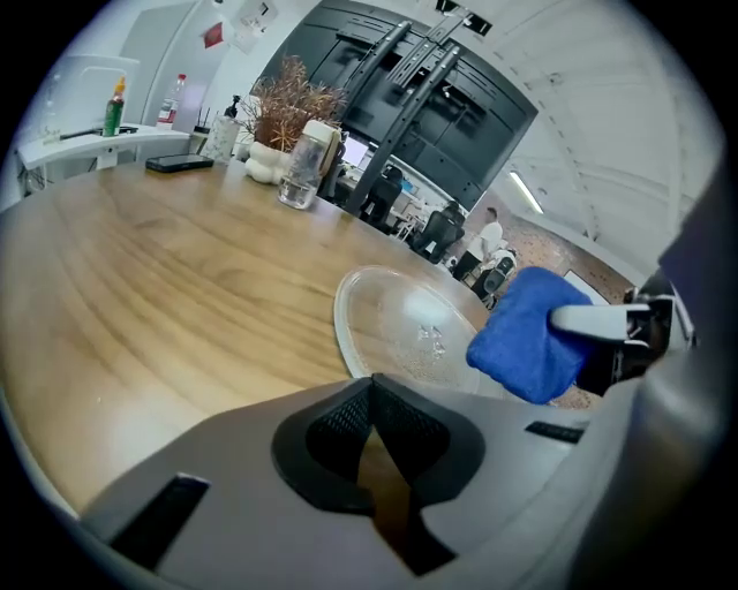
Query: Checking: how far is the plate @ (399, 323) from my camera right now?
A: 11.4 cm
B: 19.8 cm
C: 34.4 cm
Result: B
Query: Roughly how far is the plate @ (399, 323) from the surface at (404, 353) in the actual scene?
A: 4.0 cm
B: 2.7 cm
C: 1.8 cm
D: 6.0 cm
Result: A
Query: the depth at the surface at (373, 405)?
A: 6.3 cm
B: 15.2 cm
C: 4.1 cm
D: 9.8 cm
Result: D
Query: Tell me whether the surface at (397, 186) is closer to the camera than the surface at (473, 197).
A: No
B: Yes
Result: A
Query: What's the additional depth of the surface at (404, 353) compared with the surface at (217, 348)?
A: 11.5 cm
B: 8.2 cm
Result: B
Query: For this photo, is the surface at (338, 164) or the surface at (305, 150) closer to the camera?
A: the surface at (305, 150)
B: the surface at (338, 164)
Result: A
